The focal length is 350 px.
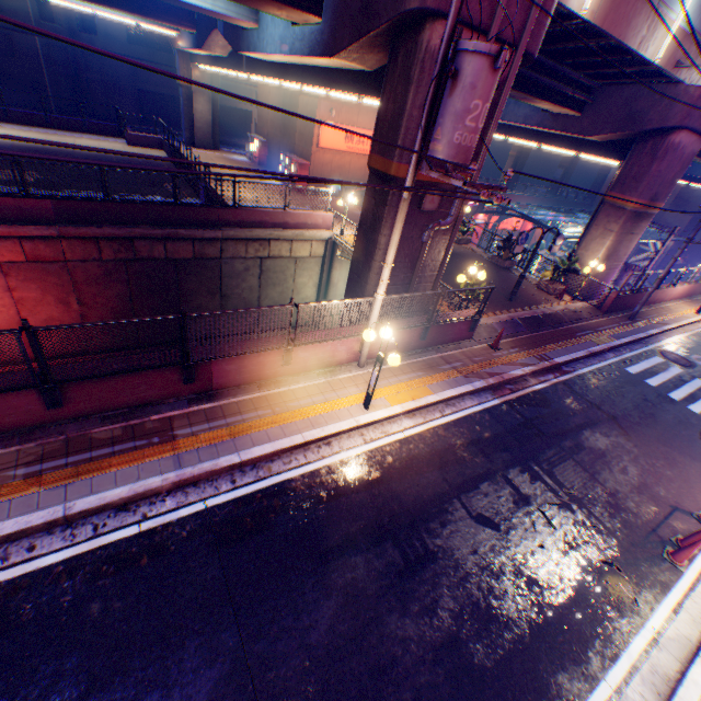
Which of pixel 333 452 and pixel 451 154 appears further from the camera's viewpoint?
pixel 333 452

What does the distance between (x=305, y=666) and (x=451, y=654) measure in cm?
217

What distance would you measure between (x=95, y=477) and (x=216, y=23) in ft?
72.9

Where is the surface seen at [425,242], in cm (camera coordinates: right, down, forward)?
(226, -325, 1055)

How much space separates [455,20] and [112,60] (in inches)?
1731

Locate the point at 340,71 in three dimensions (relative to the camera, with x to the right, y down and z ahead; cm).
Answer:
(-35, -942, 1184)

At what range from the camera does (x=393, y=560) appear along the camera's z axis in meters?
6.13

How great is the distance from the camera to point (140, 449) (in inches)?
263

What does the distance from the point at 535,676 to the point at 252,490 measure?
208 inches

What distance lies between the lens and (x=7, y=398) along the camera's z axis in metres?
6.09

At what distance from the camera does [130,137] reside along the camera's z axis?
2720 cm

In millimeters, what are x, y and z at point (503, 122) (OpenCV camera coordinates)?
(8794, -13143, 20172)

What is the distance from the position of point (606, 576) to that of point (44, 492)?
10.1 metres

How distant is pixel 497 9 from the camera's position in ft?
25.2

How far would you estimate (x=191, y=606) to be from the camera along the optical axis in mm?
5055

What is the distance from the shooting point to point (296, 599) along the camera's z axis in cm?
537

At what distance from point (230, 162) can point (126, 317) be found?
65.4 ft

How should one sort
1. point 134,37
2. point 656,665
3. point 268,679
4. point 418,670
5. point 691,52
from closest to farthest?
1. point 268,679
2. point 418,670
3. point 656,665
4. point 691,52
5. point 134,37

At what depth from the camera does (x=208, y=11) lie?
12680 mm

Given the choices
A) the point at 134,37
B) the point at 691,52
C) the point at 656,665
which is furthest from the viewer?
the point at 134,37

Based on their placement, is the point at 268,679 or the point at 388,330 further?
the point at 388,330

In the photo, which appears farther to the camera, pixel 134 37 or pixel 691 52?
pixel 134 37

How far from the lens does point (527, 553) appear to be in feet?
22.0
